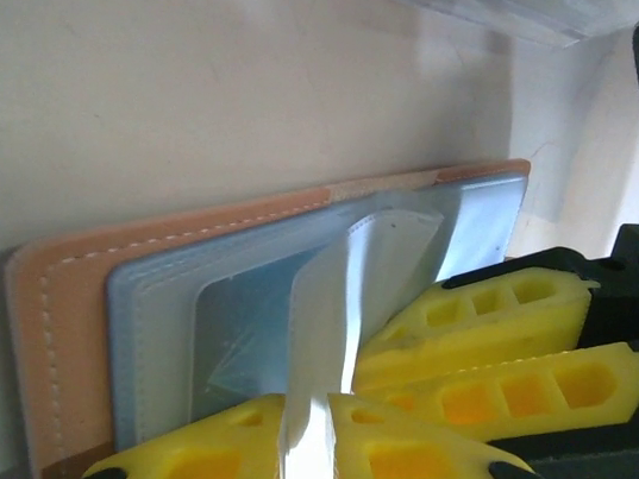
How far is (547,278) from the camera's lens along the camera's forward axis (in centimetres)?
12.6

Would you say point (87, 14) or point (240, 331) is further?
point (240, 331)

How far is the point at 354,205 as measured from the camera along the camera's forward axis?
0.333 feet

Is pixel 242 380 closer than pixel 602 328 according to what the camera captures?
Yes

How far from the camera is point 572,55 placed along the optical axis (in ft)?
0.581

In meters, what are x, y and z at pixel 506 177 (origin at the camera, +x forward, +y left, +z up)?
(0.155, -0.061, 0.020)

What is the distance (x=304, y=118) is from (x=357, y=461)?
0.195 feet

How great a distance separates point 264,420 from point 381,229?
52 millimetres

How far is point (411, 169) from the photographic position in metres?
0.122

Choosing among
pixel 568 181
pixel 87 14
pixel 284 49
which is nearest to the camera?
pixel 87 14

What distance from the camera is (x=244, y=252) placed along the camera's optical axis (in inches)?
3.25

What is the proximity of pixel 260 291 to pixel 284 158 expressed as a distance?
26mm

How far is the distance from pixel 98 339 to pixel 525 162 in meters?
0.157

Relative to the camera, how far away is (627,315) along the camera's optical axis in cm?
11.7

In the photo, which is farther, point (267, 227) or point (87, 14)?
point (267, 227)

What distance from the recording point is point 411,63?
10.7 cm

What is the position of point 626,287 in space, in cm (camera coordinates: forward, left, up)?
(11.9, -7.7, -1.2)

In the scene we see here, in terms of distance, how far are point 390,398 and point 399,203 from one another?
0.151ft

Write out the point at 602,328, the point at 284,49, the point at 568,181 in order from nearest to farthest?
the point at 284,49 < the point at 602,328 < the point at 568,181

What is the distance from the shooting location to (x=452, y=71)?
0.121 m

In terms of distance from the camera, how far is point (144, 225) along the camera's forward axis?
0.227ft

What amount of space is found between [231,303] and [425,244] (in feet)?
0.213

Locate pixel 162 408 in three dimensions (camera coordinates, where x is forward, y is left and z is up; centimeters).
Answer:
(7.9, 2.7, -2.9)
